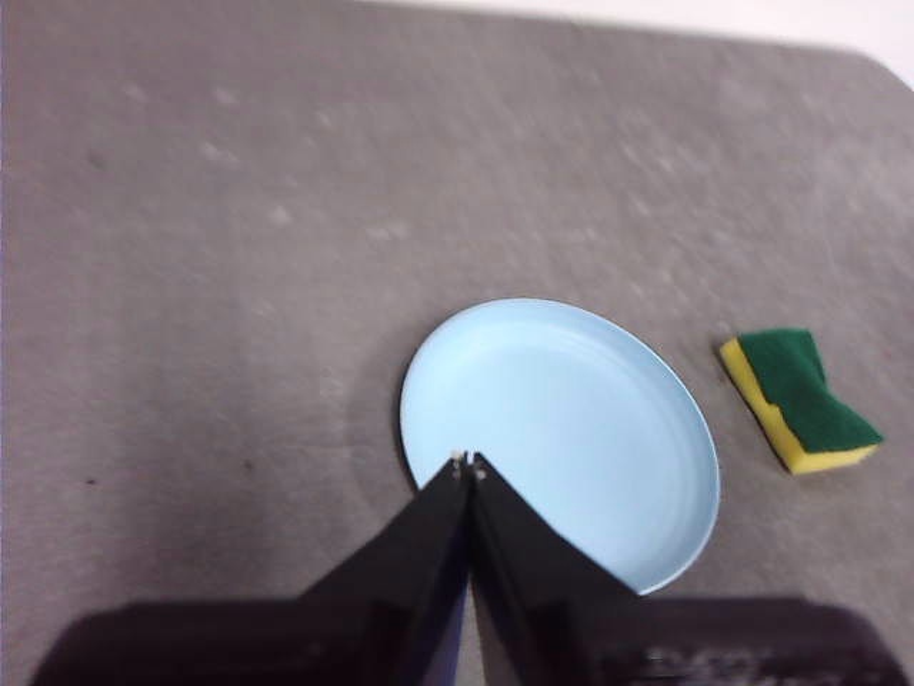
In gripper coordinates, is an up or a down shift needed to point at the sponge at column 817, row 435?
down
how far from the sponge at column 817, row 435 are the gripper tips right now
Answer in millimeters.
386 millimeters
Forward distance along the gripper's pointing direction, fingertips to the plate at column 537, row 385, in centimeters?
28.2 centimeters
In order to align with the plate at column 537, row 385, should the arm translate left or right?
right
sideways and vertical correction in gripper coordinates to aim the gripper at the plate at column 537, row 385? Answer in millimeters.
47 millimeters to the right / 106 millimeters down
